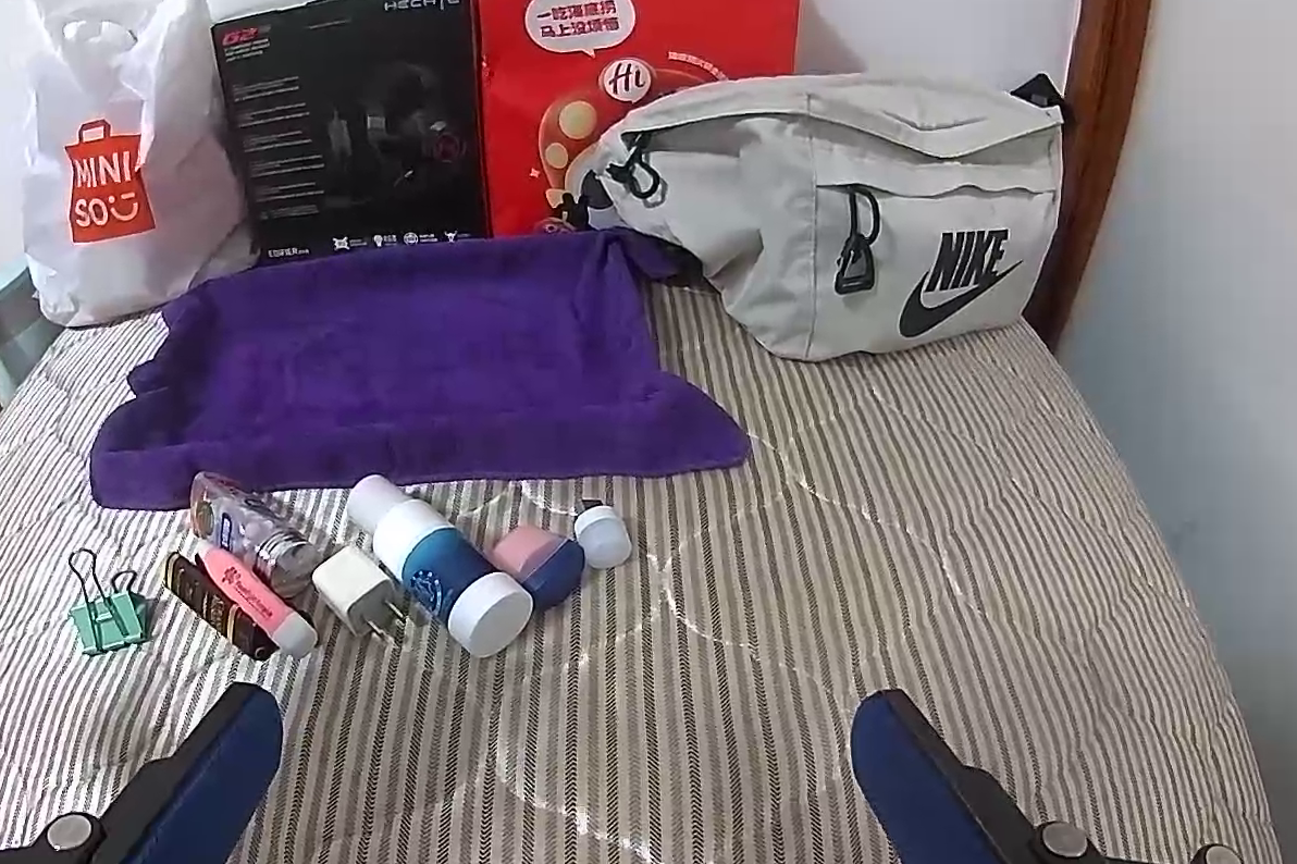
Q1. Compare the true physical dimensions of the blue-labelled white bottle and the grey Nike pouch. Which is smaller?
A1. blue-labelled white bottle

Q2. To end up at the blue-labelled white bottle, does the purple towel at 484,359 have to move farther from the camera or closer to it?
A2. closer

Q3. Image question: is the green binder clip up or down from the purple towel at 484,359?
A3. down

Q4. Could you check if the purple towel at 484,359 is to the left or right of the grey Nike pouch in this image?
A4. left

